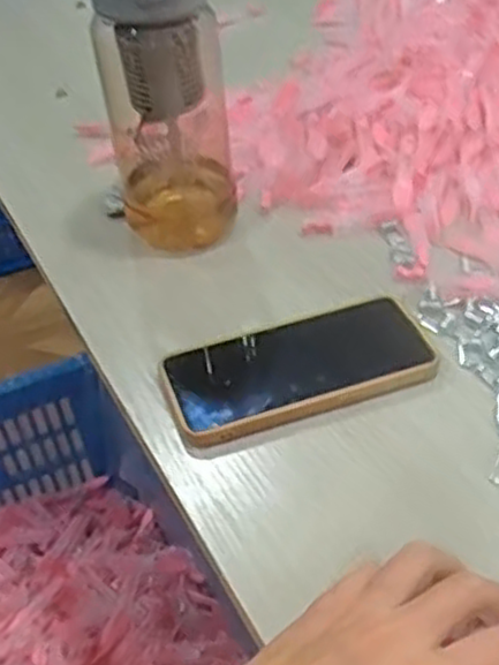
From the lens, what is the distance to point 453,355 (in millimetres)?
502

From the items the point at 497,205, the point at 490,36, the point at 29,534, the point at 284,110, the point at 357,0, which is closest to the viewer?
the point at 497,205

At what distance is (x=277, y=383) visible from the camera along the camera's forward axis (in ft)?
1.62

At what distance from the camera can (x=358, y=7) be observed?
92.2 centimetres

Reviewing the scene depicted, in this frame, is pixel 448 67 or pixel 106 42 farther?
pixel 448 67

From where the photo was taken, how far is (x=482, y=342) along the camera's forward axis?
51.0 cm

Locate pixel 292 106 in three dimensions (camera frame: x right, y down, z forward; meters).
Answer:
(0.038, -0.194, 0.746)

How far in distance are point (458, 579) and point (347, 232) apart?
333mm

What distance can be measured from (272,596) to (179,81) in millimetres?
331

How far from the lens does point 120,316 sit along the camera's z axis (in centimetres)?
56.1

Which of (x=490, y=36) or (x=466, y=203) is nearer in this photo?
(x=466, y=203)

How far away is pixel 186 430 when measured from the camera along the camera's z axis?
468 millimetres

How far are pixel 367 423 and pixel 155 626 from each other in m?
0.41

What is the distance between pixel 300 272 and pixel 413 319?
95 millimetres

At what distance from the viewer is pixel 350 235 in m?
0.61

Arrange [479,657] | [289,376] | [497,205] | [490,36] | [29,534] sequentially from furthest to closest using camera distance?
1. [29,534]
2. [490,36]
3. [497,205]
4. [289,376]
5. [479,657]

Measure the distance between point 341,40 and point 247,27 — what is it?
0.351ft

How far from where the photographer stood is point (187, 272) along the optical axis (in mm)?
600

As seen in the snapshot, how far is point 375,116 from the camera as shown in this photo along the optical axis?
2.314ft

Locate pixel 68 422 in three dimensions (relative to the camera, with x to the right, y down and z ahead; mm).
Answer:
(-233, 118, 1094)

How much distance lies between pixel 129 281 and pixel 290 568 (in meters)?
0.26

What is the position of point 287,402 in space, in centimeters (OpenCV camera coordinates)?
(2.2, 4.0, 47.6)

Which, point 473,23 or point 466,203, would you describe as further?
point 473,23
